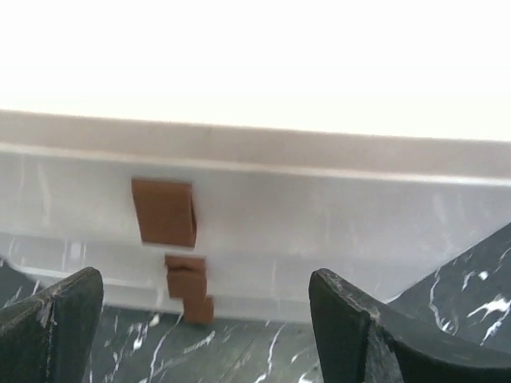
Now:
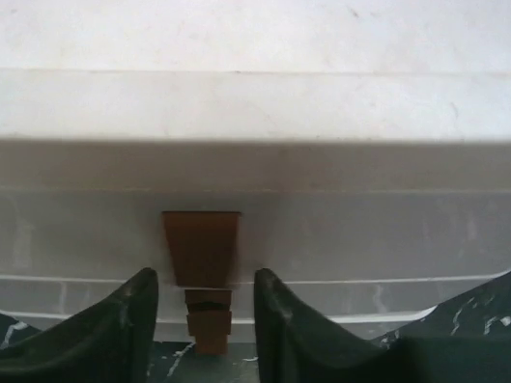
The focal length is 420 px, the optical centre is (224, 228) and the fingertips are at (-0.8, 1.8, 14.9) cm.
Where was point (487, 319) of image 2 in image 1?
[466, 274]
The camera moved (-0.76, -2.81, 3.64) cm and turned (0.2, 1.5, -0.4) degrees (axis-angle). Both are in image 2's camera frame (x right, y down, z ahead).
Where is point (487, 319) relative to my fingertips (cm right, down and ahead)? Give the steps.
Match in image 1: (466, 274)
Lens distortion: small
With the camera's turn undone = (466, 274) rotated by (-0.2, -1.5, 0.4) degrees = (451, 276)
Shift in y = 276 − 319 = -43 px
Pixels from centre = 276 − 228 = 48 px
Depth = (focal length × move down − pixels from centre × move ahead) / shift = (420 × (-2.81) − 48 × 3.64) / (-43) = (-1180.2 − 174.72) / (-43) = -1354.92 / (-43) = 31.5 cm
Right of the camera ≈ 19.9 cm
Down from the camera ≈ 7.0 cm
From the fingertips = (right, down, depth) − fingertips = (19.9, 7.0, 31.5) − (-0.8, 1.8, 14.9) = (20.7, 5.2, 16.6) cm
Between the fingers? no
